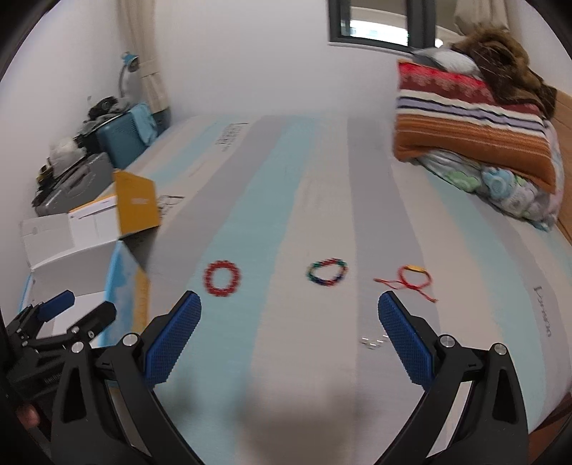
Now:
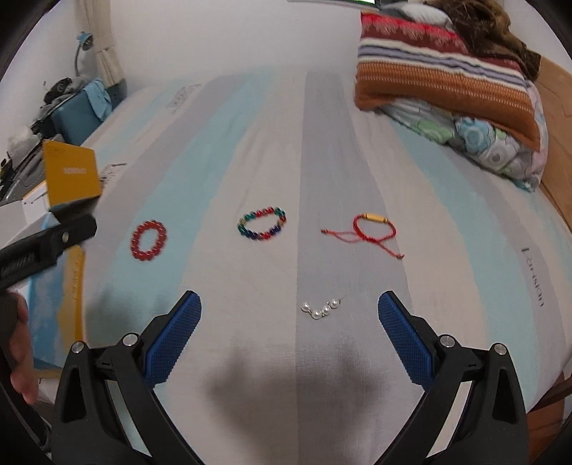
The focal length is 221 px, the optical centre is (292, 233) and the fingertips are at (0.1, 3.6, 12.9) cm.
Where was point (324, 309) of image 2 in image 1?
[377, 341]
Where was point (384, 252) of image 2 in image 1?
[422, 297]
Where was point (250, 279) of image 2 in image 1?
[320, 317]
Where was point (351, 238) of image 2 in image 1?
[397, 285]
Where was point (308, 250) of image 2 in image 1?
[365, 295]
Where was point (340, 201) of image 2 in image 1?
[388, 253]
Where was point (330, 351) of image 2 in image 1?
[382, 373]
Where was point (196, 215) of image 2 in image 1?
[267, 260]
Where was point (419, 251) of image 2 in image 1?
[450, 296]
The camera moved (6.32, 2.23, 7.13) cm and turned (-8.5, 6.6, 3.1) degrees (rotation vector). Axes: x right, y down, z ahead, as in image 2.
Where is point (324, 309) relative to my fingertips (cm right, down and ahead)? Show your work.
Match in image 1: (377, 341)
Lens distortion: too large to triangulate
Estimated depth ≈ 23.6 cm
Right of the camera ≈ 3.6 cm
Down from the camera ≈ 8.6 cm
From the fingertips = (right, down, depth) - fingertips = (3.6, 8.6, 23.6) - (0.1, 3.6, 12.9) = (3.5, 5.0, 10.7) cm
If I closed now, would that point be between the fingertips? no
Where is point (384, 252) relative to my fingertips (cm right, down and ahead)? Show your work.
Match in image 1: (422, 297)
Lens distortion: too large to triangulate
Estimated depth ≈ 28.9 cm
Right of the camera ≈ 12.9 cm
Down from the camera ≈ 2.7 cm
From the fingertips = (right, down, depth) - fingertips = (12.9, 2.7, 28.9) - (0.1, 3.6, 12.9) = (12.8, -0.9, 16.0) cm
If I closed now, would that point be between the fingertips? no
